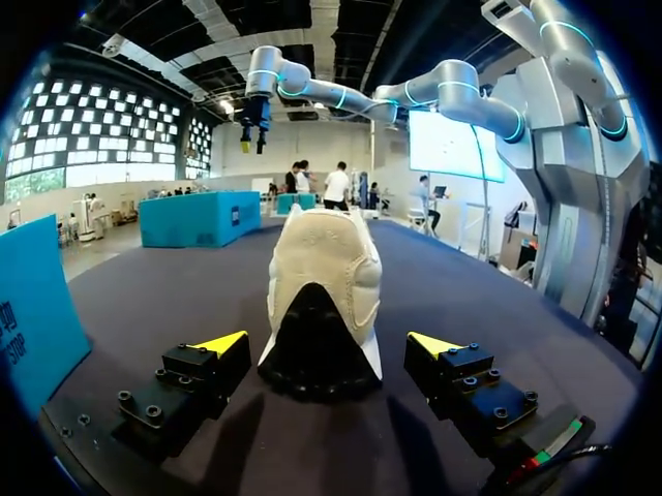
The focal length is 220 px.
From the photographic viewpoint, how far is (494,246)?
2.813 meters

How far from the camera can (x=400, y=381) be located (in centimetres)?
14.0

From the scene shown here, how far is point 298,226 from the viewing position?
0.391 feet

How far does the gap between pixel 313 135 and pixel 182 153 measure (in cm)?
428.1

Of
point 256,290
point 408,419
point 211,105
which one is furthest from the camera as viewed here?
point 211,105

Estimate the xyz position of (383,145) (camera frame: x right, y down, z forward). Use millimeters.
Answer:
(1631, -3254, 5879)

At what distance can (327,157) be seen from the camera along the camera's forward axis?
261.38 inches

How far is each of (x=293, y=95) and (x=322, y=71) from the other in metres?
5.301

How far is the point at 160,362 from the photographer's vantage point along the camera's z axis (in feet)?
0.426

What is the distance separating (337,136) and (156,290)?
24.089 feet

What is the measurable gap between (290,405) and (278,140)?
7.583 meters

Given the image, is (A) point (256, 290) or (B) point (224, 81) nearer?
(A) point (256, 290)

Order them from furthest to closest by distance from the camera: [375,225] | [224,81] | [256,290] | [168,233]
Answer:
[224,81] > [375,225] > [168,233] > [256,290]

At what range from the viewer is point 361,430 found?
100 millimetres

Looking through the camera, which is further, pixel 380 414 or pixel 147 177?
pixel 147 177

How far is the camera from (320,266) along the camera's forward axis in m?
0.112

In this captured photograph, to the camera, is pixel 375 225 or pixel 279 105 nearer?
pixel 375 225

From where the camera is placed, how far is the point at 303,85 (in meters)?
0.583

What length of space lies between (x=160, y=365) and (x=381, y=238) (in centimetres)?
63.4

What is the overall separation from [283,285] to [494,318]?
0.260 metres

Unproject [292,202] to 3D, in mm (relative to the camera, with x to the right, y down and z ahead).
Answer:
(-286, -399, 1658)

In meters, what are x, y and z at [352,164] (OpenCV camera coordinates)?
(0.749, -2.860, 6.649)

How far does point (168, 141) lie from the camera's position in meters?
4.579
